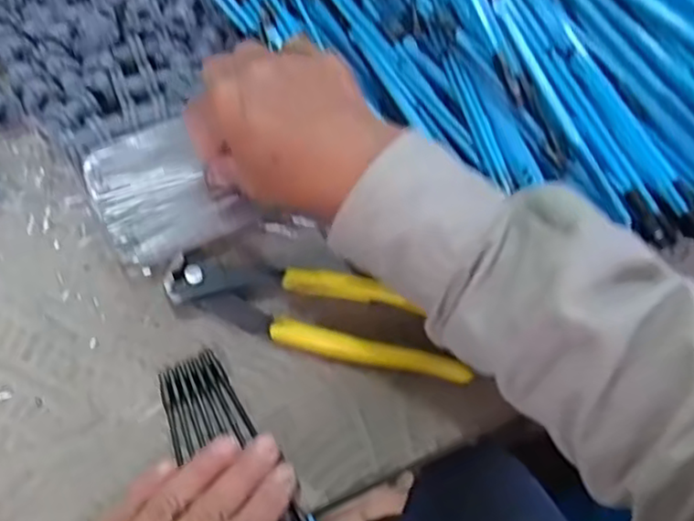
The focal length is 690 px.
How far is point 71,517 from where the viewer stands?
0.308m

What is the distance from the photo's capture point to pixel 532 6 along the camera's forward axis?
389mm

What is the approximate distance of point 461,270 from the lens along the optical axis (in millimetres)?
294

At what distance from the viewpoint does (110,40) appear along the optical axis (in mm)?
449

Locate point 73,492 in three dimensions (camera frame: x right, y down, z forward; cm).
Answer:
(-12.9, 11.0, 31.3)

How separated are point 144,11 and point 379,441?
0.304 m

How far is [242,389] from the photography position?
350mm

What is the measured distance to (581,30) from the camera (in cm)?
38.0

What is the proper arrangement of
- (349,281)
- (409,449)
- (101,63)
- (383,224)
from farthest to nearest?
(101,63) > (349,281) > (409,449) > (383,224)

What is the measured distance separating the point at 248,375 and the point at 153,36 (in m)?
0.238

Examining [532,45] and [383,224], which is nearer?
[383,224]

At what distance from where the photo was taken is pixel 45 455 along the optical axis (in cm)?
32.3

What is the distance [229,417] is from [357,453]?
2.61 inches

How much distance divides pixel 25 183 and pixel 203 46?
0.143 m

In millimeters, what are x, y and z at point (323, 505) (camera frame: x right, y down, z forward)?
(-11, 117, 322)

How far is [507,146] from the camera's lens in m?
0.371

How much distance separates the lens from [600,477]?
11.24 inches

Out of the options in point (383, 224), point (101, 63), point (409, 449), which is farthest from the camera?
point (101, 63)

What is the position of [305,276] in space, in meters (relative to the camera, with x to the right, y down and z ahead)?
(-0.023, 0.009, 0.376)

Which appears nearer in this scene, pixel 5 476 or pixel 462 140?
pixel 5 476

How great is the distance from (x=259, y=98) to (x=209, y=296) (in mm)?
111

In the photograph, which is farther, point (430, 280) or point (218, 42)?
point (218, 42)

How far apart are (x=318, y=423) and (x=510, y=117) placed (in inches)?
7.49
